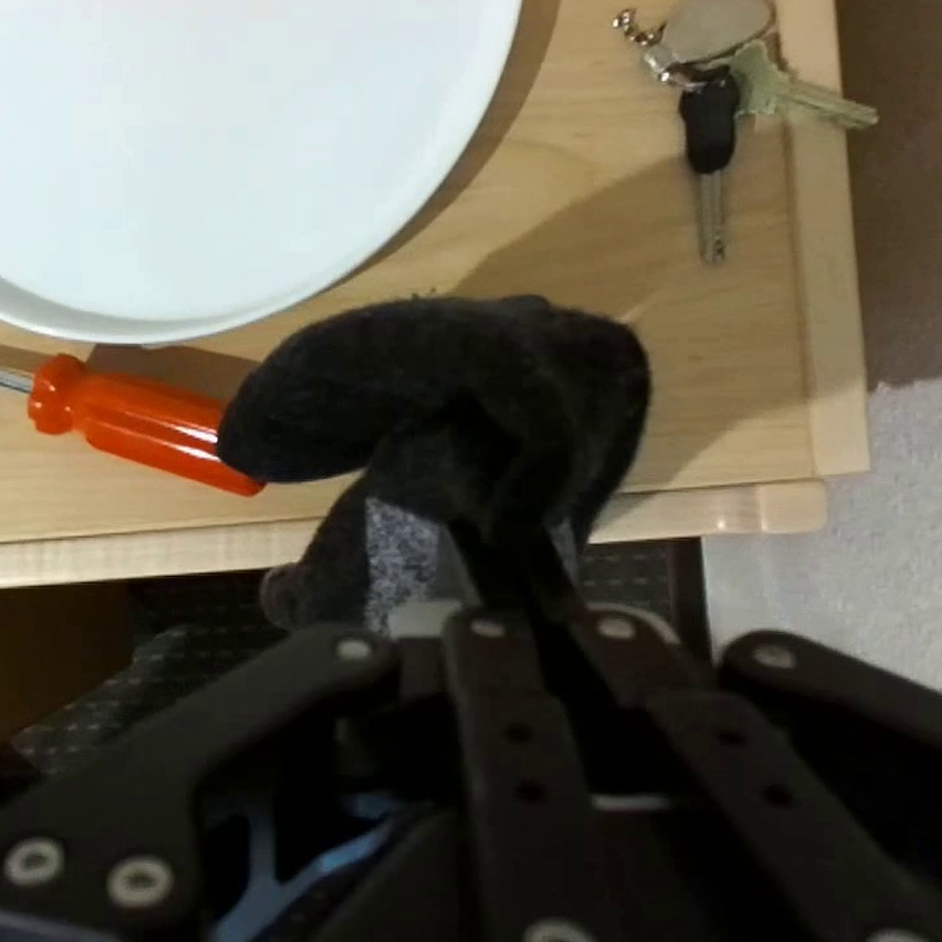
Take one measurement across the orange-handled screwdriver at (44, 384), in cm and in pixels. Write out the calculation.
Actual size ≈ 2.3 cm
Endpoints: (32, 422), (53, 359)
Apparent size = √((53 - 32)² + (422 - 359)²) = 66 px
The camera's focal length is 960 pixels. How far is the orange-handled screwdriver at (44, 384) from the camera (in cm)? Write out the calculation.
Distance from the camera = focal length × actual size / apparent size = 960 × 2.3 / 66 = 33.5 cm
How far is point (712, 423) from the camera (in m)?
0.33
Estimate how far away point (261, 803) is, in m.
0.10
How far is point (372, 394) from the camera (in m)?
0.16
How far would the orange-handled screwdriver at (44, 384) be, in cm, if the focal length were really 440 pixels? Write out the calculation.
Distance from the camera = focal length × actual size / apparent size = 440 × 2.3 / 66 = 15.3 cm
